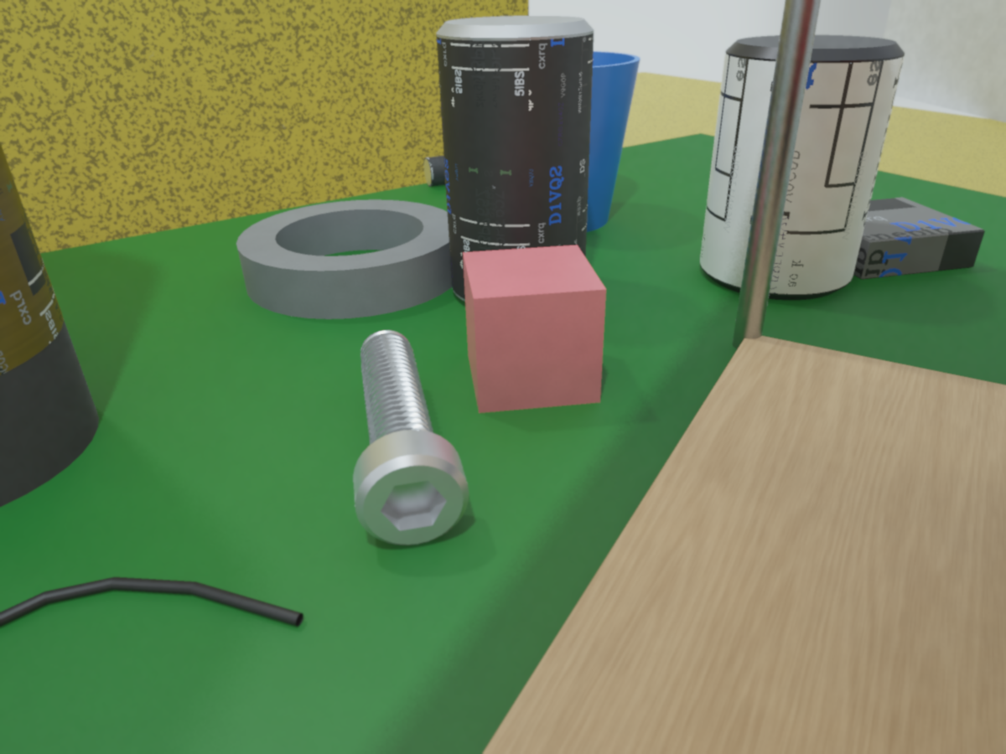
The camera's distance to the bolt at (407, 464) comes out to 18.7 centimeters.
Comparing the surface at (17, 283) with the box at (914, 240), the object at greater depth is the box at (914, 240).
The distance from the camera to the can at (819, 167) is 30.7 centimeters.
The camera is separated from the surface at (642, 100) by 472.4 centimeters.
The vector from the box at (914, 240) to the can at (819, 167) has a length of 8.8 centimeters.
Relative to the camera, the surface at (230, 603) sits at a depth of 18.2 centimeters.
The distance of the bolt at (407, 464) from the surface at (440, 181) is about 38.1 centimeters.
